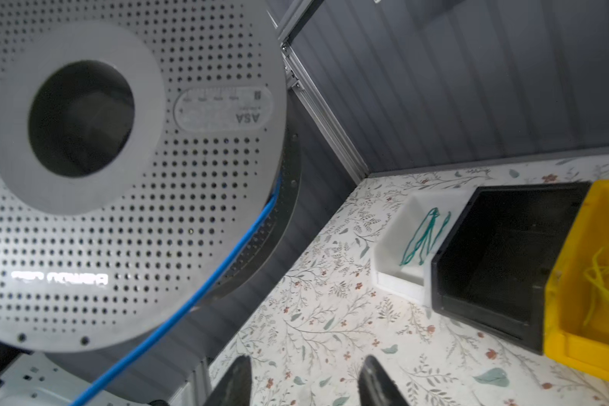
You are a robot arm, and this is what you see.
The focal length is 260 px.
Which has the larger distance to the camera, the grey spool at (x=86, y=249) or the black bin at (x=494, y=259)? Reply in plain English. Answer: As for the grey spool at (x=86, y=249) and the black bin at (x=494, y=259), the farther away is the black bin.
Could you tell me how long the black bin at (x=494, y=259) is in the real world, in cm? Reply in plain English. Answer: The physical length of the black bin at (x=494, y=259) comes to roughly 18.5 centimeters.
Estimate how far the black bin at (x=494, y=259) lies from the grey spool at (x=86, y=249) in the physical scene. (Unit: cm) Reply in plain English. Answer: In the real scene, the grey spool at (x=86, y=249) and the black bin at (x=494, y=259) are separated by 45.5 centimeters, point to point.
